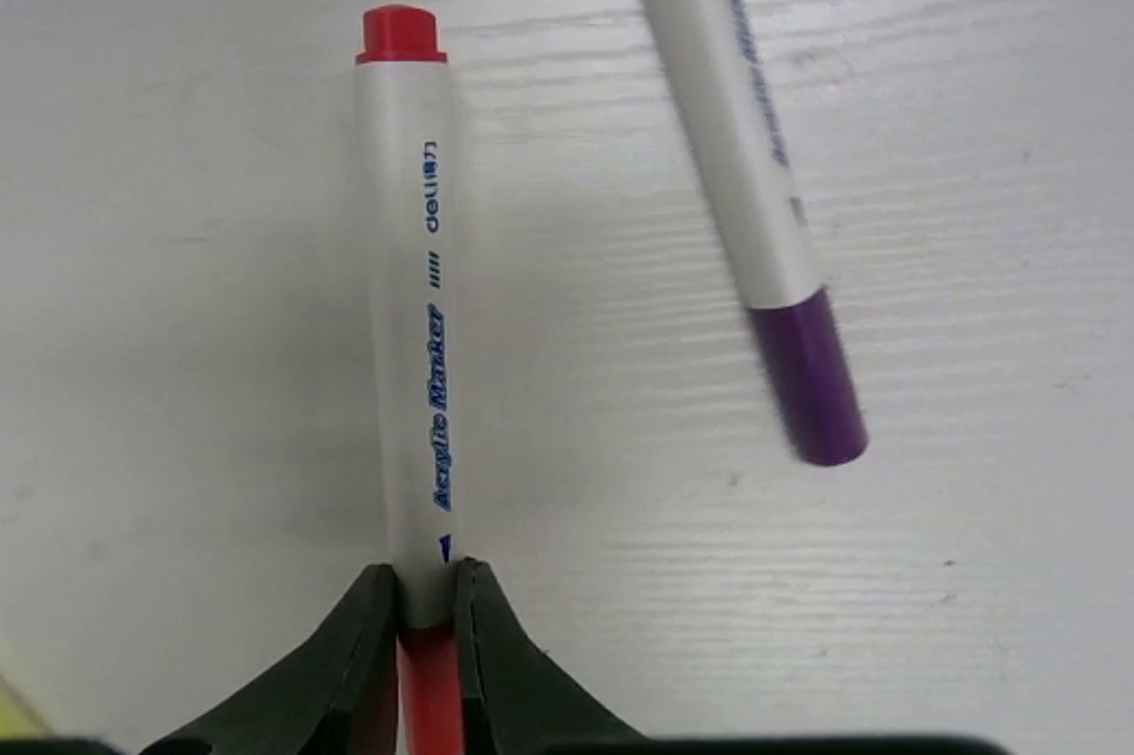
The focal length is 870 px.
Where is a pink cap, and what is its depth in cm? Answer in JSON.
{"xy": [401, 36], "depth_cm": 12.1}
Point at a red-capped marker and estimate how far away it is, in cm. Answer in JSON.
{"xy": [406, 114], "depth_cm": 12.4}
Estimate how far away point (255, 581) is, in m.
0.18
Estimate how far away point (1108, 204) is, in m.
0.14
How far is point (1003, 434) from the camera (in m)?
0.16
